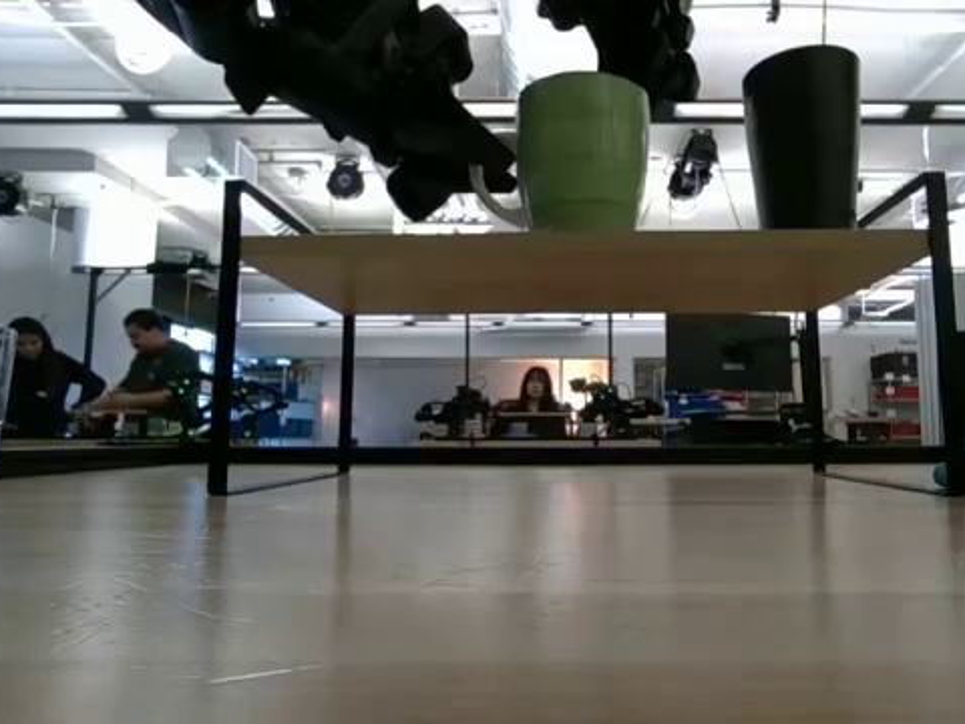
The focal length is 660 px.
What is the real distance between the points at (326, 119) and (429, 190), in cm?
8.4
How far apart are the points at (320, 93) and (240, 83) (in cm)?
6.9
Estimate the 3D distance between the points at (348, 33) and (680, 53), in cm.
26.4
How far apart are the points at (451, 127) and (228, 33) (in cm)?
18.2
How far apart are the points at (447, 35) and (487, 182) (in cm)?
10.7
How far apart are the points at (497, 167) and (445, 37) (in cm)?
9.8
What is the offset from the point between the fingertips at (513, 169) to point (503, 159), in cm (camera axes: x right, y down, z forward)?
-0.6, -0.2, -1.6
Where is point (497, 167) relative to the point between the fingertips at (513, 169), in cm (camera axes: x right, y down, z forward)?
-1.2, -0.6, 1.5
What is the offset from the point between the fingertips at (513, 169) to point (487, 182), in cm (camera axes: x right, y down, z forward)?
-1.9, 0.5, 1.1
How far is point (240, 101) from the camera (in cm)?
47.1
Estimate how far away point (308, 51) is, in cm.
44.5
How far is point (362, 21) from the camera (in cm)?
36.9
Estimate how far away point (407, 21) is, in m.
0.407
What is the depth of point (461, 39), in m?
0.471
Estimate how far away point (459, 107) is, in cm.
42.8
